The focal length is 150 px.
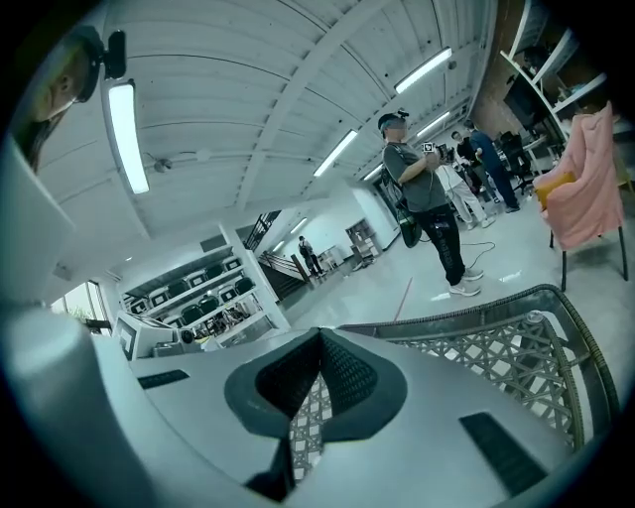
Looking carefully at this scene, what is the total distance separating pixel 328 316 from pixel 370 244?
2910mm

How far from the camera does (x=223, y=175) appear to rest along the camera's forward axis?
84.30 inches

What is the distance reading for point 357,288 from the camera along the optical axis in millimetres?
2959

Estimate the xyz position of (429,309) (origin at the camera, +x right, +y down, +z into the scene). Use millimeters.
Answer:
(1022, 515, 1177)

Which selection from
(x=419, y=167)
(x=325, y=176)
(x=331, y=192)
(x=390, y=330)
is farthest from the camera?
(x=331, y=192)

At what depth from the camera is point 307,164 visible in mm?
3134

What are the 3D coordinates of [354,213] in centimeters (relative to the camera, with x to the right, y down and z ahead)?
(109.3, -127.5, 456.8)

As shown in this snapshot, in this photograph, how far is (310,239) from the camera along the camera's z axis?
5.236 metres

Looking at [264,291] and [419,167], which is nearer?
[419,167]

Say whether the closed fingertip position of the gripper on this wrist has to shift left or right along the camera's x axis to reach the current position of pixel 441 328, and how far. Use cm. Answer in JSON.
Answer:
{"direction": "right", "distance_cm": 27.8}

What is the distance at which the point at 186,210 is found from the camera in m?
2.239

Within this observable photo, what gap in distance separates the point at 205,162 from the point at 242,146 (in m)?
0.604

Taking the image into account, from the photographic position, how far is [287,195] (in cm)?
407.4

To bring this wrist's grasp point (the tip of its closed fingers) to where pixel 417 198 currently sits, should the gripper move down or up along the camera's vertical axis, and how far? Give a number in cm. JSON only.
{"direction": "up", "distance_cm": 48.4}

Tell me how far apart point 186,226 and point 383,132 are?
348.5 centimetres

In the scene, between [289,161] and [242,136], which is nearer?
[242,136]

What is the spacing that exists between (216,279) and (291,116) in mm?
2760

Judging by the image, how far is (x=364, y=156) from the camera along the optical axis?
3.992 meters

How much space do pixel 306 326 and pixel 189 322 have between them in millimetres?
1887

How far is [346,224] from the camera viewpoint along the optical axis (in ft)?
15.475

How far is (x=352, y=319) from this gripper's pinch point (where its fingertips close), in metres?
1.993

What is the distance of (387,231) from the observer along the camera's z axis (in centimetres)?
499.8

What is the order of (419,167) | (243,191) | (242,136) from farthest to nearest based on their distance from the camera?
(243,191), (242,136), (419,167)

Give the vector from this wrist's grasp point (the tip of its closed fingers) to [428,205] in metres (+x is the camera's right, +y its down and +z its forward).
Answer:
(0.839, -0.426, 0.872)

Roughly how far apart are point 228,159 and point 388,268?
355.4 cm

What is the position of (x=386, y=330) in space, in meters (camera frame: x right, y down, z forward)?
(0.191, 0.221, 0.382)

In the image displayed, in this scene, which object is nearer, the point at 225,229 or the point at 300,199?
the point at 225,229
